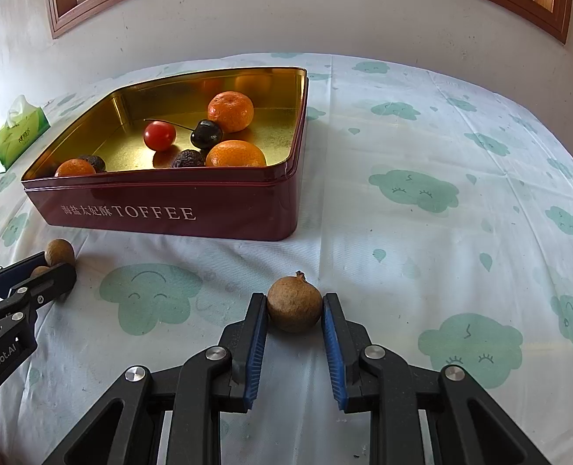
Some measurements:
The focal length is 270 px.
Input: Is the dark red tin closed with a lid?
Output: No, it's open.
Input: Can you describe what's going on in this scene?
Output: A black two-fingered gripper is around a small round brown object above a table covered with a pale cloth printed with green cloud shapes. Behind it is an open dark red tin with a golden inside, holding a few orange, red and dark round items. Part of another black gripper with small brown objects shows at the left edge, and a green and white package sits further back.
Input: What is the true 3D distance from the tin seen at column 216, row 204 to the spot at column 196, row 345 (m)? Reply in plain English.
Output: Straight line: 0.072 meters.
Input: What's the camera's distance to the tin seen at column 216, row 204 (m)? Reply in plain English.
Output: Depth: 0.137 meters.
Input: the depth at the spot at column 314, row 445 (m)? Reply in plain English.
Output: Looks like 0.086 meters.
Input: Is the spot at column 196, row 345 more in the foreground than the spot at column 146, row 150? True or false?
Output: True.
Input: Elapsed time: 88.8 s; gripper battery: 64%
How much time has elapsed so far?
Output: The elapsed time is 88.8 s.
